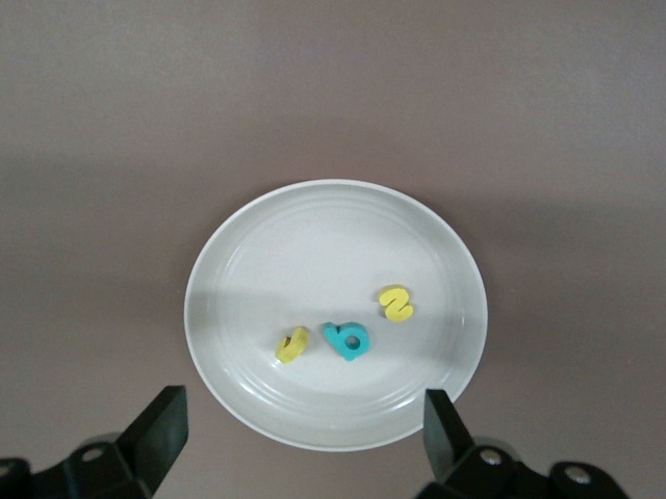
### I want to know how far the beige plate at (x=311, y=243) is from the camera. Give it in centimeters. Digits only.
26.7

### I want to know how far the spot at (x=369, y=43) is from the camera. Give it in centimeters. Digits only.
23.4

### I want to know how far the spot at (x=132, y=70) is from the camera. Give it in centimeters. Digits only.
24.3

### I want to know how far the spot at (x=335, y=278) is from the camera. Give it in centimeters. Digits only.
27.4

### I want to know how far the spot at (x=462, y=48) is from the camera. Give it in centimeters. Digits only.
23.4

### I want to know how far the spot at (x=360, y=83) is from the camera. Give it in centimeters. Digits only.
24.1

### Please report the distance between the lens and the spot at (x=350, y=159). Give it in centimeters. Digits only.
25.4

